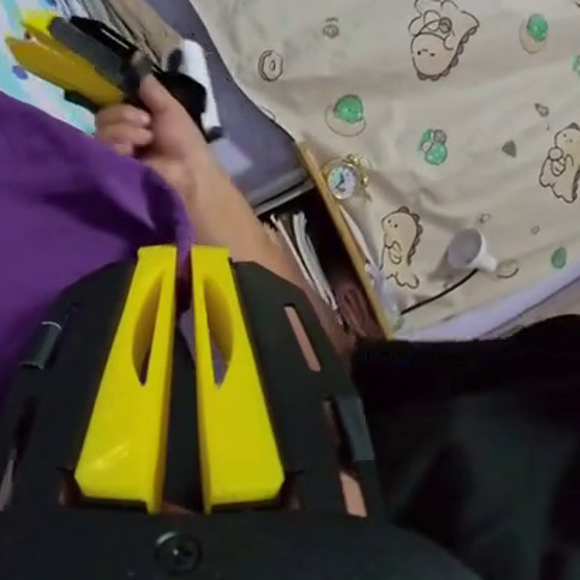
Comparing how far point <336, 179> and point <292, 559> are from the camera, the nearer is point <292, 559>.
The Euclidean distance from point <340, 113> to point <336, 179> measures 0.26 meters.
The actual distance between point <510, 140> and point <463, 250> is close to 0.45 meters.
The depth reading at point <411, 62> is 1.22 meters.
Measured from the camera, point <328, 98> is 1.28 meters away.
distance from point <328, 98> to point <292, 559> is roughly 1.42 meters
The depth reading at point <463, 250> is 1.47 meters.
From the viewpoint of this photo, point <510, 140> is 1.33 meters away.
